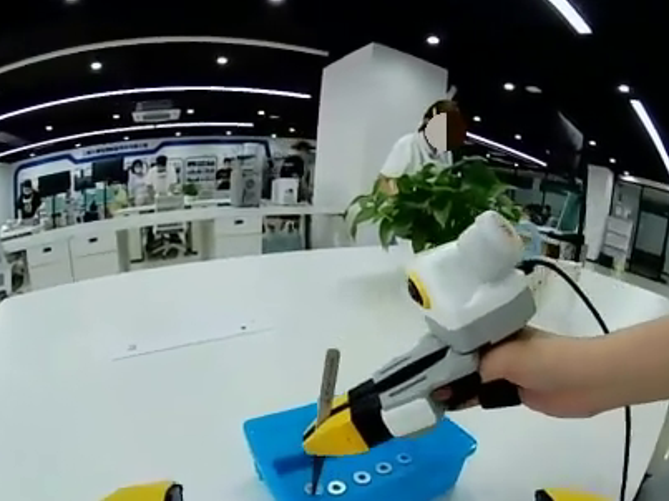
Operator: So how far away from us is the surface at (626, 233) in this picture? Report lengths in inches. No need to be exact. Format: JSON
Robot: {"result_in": 169}
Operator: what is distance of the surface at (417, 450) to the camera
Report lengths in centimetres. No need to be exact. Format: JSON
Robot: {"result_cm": 29}
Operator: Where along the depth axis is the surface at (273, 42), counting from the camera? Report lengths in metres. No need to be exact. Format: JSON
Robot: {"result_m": 3.34}
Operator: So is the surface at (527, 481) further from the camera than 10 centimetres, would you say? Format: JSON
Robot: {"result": true}
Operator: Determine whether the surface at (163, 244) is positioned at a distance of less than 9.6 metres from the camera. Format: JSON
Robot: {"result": true}
